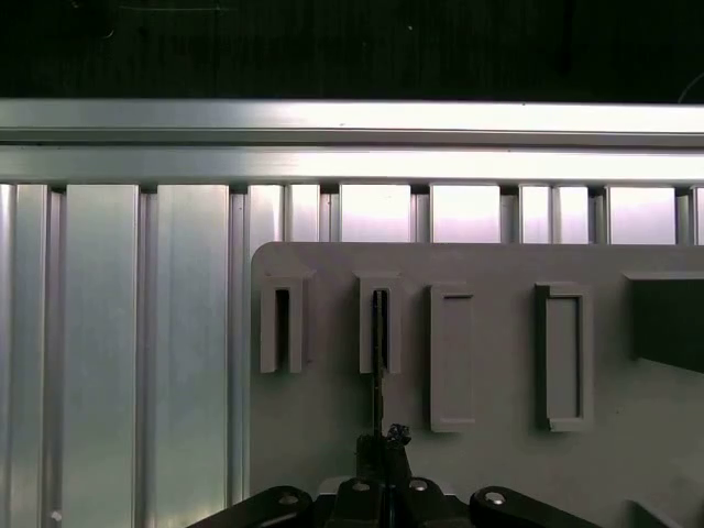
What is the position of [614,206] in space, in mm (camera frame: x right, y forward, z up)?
(118, 192, 28)

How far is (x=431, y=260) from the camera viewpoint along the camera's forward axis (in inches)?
7.22

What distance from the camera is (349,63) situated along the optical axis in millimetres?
1002

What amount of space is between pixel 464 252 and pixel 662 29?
1.24 metres

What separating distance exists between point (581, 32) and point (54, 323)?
1.23 m

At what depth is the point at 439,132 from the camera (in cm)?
19.1

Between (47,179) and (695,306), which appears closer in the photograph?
(695,306)

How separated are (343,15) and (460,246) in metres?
1.01

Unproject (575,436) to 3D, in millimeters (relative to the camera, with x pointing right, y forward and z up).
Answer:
(96, 183, -71)

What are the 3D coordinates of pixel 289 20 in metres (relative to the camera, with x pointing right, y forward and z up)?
(-0.141, 1.002, 0.579)

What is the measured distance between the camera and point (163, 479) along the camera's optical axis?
18.6cm

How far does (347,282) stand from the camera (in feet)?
0.60

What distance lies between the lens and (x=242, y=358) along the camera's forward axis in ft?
0.61

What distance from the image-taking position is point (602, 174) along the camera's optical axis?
19.3 centimetres

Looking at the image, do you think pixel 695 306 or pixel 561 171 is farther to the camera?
pixel 561 171

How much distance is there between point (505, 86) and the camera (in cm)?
101.4

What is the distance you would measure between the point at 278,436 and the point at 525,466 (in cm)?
10.5

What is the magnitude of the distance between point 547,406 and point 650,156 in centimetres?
12.1

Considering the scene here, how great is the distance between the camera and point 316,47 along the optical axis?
1001 mm

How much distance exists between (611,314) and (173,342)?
18.8cm
